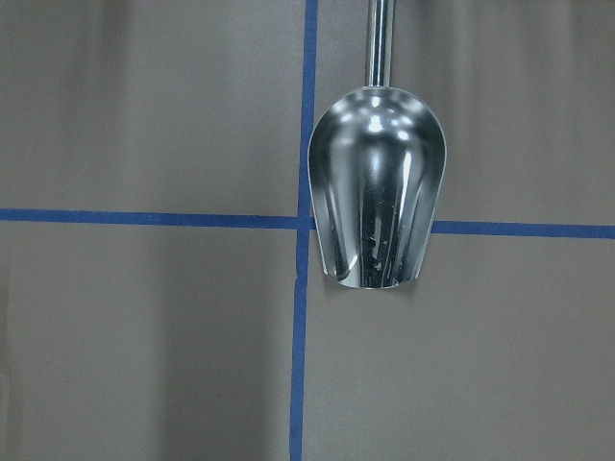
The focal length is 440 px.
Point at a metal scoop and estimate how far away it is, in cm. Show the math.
Pixel: (377, 192)
Edge pixels: (309, 144), (445, 144)
Apparent size = 445 - 309 = 136 px
True size ≈ 9.4 cm
Depth = focal length * true size / apparent size = 440 * 9.4 / 136 = 30.4 cm
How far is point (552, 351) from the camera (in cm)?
34.2
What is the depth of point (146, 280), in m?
0.357
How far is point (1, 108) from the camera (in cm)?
36.7
